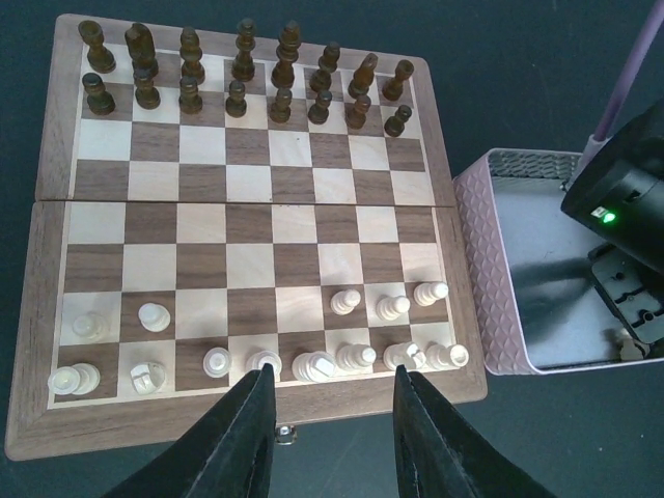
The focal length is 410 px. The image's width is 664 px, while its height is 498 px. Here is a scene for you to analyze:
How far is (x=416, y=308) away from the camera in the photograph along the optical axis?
0.939 feet

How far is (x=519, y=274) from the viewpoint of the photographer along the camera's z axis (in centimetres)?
34.1

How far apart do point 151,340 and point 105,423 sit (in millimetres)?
49

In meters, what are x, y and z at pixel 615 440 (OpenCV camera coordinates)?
(0.229, 0.153, 0.326)

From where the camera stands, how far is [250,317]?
25.5 centimetres

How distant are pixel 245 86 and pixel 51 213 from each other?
15.6 centimetres

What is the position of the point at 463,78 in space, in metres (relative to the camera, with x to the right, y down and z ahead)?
(0.127, -0.169, 0.395)

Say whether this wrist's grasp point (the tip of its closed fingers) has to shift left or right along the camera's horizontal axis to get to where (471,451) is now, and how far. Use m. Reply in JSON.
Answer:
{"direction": "right", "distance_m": 0.019}

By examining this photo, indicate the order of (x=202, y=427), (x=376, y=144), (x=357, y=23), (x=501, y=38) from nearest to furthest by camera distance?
(x=202, y=427), (x=376, y=144), (x=357, y=23), (x=501, y=38)

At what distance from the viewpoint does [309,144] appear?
301mm

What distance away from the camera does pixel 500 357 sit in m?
0.292

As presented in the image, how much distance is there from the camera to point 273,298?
0.861ft

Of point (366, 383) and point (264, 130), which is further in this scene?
point (264, 130)

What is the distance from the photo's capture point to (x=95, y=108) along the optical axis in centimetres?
26.3

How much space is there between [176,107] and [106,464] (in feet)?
0.758

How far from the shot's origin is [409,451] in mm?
79

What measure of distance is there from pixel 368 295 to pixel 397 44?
253mm

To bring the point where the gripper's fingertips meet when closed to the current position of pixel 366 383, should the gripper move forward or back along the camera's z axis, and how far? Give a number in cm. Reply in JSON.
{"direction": "forward", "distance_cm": 16.7}

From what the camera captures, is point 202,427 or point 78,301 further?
point 78,301

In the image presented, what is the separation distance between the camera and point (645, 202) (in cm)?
17.6

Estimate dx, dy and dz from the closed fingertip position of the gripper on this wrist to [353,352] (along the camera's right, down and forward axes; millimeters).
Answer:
(11, 26, 143)

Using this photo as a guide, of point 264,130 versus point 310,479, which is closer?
point 310,479

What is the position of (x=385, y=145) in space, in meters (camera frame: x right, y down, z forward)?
(0.041, -0.083, 0.318)

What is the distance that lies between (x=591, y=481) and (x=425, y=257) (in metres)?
0.218

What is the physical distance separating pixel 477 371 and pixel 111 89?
0.319 metres

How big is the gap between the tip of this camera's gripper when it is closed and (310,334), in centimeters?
16.8

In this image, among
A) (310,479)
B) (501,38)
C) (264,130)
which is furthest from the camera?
(501,38)
